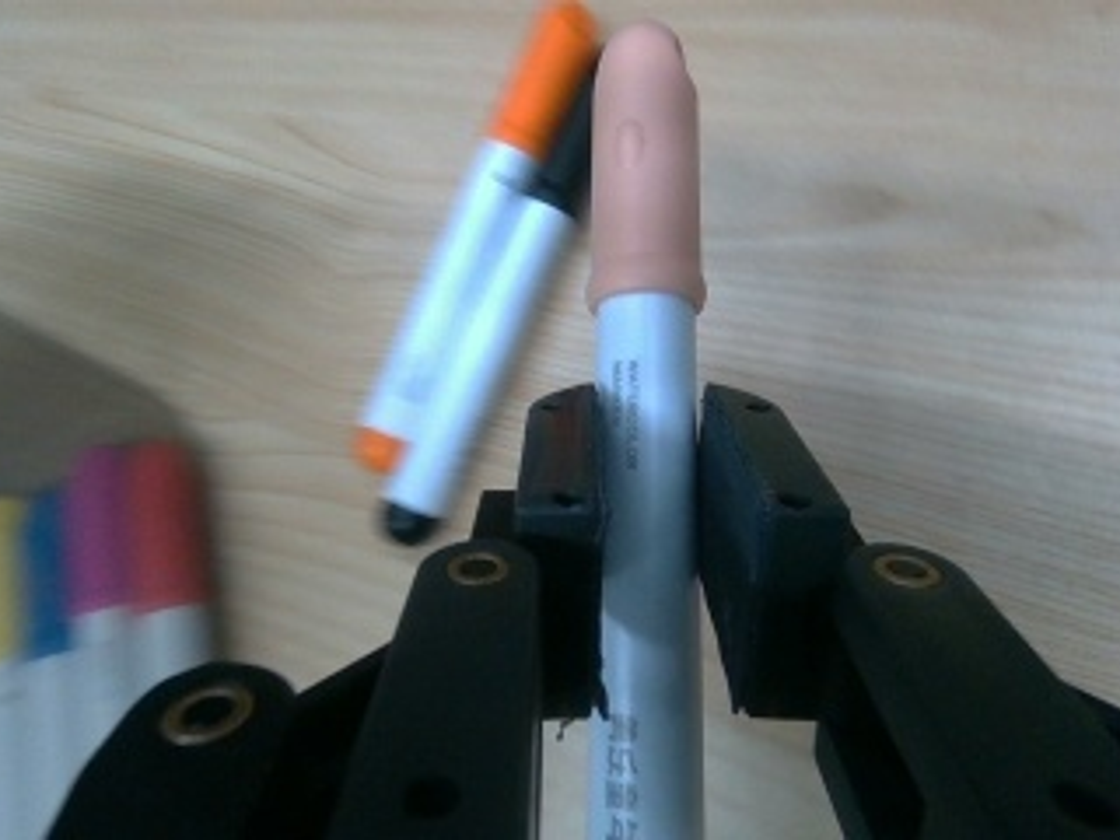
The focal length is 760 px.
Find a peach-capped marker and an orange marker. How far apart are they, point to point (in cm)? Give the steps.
Peach-capped marker: pixel (649, 292), depth ~ 10.6 cm
Orange marker: pixel (561, 47), depth ~ 19.8 cm
Gap in the image plane ~ 8.1 cm
Depth gap = 19.8 - 10.6 = 9.2 cm
Straight-line distance = sqrt(gap in the image plane**2 + depth gap**2) = sqrt(8.1**2 + 9.2**2) = 12.3 cm
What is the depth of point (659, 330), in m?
0.103
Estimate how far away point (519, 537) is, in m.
0.078
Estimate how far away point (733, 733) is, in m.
0.158
